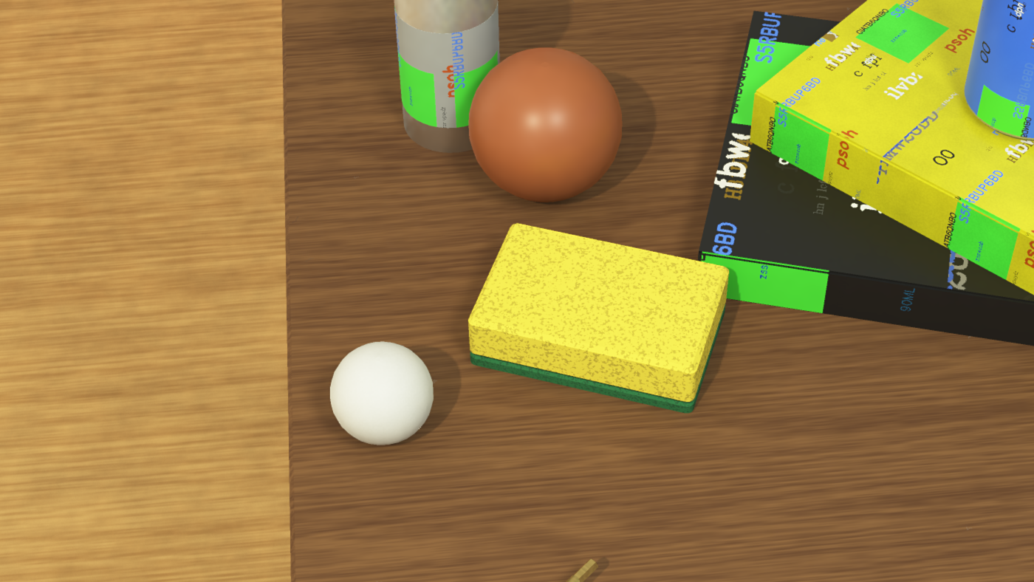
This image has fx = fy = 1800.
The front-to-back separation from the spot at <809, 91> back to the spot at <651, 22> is 5 inches.
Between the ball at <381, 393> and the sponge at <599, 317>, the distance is 4 inches.
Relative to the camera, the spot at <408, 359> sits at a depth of 27 inches.
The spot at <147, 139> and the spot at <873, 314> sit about 57 inches from each other.
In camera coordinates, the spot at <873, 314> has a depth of 29 inches.
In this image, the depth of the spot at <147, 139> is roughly 81 inches.
